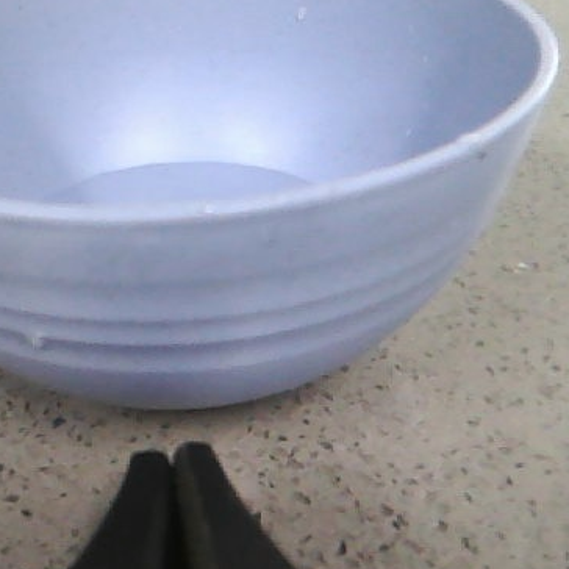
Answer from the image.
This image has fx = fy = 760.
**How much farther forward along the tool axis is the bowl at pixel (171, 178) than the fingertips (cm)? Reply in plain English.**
To be level with the bowl at pixel (171, 178), the gripper must still advance 13.6 cm.

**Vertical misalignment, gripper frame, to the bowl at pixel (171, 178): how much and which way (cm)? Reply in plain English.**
Aligning the fingers with the bowl at pixel (171, 178), as seen in the wrist camera, takes a vertical move of 2.2 cm up.

